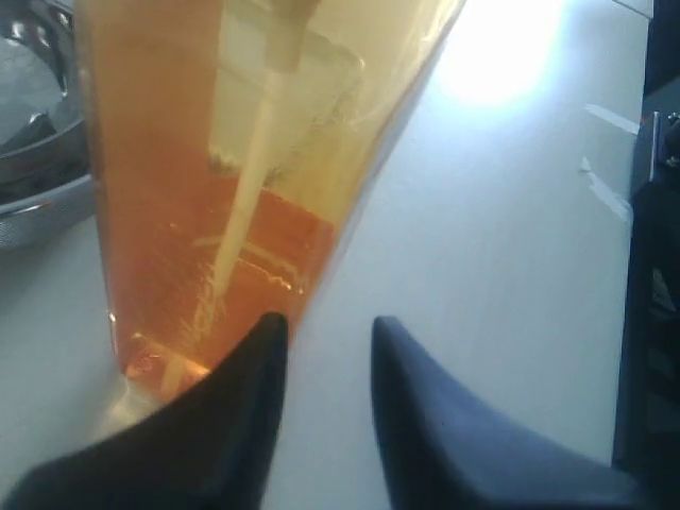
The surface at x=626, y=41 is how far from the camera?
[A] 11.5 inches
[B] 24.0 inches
[B]
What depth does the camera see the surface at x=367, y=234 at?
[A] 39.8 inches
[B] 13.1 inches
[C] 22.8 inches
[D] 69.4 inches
[B]
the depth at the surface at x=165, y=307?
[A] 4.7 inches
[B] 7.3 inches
[B]
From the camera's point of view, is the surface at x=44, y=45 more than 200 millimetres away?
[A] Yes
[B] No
[A]
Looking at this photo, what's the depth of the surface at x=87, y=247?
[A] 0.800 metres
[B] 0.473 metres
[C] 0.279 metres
[C]
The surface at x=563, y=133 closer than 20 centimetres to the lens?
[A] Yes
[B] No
[B]
